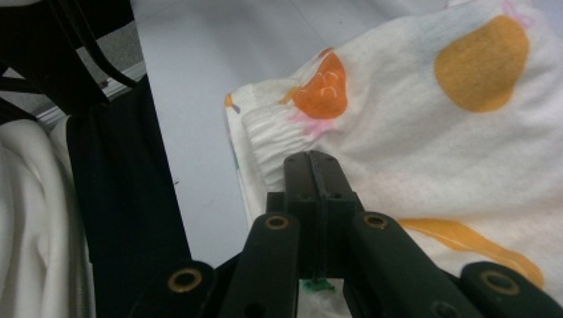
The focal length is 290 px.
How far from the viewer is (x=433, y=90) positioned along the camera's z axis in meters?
0.096

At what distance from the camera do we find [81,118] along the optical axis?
278mm

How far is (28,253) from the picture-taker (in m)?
0.188

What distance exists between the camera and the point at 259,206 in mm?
128

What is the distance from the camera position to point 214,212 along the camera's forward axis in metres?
0.140

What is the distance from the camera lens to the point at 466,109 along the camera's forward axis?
95 mm

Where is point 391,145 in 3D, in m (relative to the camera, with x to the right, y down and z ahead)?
(0.039, -0.005, 0.101)

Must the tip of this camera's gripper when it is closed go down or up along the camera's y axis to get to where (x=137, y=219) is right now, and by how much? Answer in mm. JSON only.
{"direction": "down", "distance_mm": 36}

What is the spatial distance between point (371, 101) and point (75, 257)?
0.717 ft

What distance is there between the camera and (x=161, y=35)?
0.205 m

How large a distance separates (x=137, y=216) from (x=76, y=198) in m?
0.058

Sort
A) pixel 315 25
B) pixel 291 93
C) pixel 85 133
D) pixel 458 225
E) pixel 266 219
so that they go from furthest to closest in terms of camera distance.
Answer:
pixel 85 133
pixel 315 25
pixel 291 93
pixel 458 225
pixel 266 219

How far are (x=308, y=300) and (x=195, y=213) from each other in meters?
0.073

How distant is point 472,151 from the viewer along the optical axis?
9.5 cm

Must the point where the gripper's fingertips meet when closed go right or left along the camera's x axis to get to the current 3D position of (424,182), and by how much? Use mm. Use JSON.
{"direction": "right", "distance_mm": 40}

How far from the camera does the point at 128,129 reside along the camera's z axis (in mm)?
254

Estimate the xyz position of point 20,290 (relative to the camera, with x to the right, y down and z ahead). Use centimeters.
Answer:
(-16.0, 8.1, 17.6)

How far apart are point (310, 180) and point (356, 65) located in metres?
0.052

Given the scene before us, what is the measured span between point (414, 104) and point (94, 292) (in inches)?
8.93

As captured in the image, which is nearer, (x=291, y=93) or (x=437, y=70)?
(x=437, y=70)

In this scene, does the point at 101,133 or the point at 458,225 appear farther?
the point at 101,133

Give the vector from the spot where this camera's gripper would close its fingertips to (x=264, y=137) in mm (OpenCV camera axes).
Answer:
(-15, -18, 8)

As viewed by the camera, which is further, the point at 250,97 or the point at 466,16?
the point at 250,97

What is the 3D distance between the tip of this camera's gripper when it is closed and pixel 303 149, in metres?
0.013

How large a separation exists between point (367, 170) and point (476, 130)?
0.123 feet

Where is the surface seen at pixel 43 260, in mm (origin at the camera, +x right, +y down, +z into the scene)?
(-158, 67, 191)

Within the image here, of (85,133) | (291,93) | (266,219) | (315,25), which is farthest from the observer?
(85,133)
